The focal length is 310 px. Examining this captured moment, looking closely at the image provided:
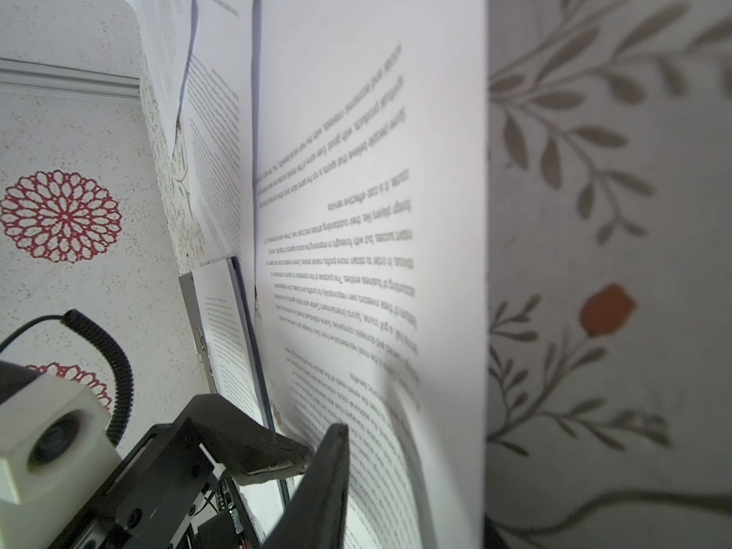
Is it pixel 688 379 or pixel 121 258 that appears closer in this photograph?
pixel 688 379

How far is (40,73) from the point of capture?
0.596 metres

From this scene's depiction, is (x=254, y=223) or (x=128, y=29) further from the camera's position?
(x=128, y=29)

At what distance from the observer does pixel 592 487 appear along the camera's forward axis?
0.058 metres

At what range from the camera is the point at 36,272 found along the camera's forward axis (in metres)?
0.630

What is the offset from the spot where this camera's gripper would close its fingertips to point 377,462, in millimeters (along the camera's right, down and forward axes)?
(0, 25, 33)

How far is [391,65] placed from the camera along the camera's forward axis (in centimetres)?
6.9

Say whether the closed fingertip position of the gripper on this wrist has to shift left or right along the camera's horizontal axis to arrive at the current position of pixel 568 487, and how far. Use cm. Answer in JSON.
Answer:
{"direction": "right", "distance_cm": 3.7}

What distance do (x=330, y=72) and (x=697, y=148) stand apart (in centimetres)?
8.7

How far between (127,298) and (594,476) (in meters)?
0.862

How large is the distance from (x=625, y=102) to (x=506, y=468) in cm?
7.6

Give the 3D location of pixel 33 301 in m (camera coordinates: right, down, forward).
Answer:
(-0.635, 0.048, 0.630)

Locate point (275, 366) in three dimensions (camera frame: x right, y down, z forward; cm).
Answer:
(-6.4, 6.1, 22.6)

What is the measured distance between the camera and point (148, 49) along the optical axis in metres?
0.419

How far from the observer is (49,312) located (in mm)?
643

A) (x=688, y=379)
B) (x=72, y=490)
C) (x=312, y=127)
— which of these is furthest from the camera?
(x=72, y=490)

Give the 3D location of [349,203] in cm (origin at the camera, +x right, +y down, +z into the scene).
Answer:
(-0.5, -2.1, 9.7)

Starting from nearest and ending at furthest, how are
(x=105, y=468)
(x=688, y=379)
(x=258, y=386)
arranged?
(x=688, y=379), (x=105, y=468), (x=258, y=386)

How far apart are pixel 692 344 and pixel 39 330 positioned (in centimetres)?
90.6

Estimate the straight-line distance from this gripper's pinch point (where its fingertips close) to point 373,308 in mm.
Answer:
39

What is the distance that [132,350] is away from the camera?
2.361 ft

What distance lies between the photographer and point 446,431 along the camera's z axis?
3.49 inches

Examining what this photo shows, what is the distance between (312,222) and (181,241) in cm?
50.2

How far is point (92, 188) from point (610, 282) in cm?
88.0

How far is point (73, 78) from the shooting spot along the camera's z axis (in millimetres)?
621

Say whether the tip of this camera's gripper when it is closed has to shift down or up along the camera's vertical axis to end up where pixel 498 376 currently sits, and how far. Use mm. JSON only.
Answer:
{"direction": "up", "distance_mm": 26}

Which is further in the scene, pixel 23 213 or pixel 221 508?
pixel 23 213
